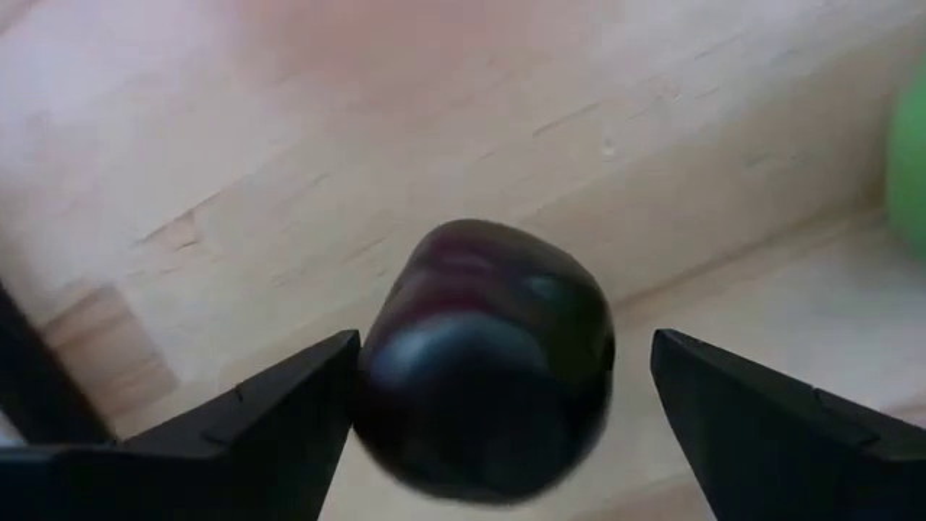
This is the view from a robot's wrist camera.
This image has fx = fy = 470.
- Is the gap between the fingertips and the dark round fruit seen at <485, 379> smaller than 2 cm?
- no
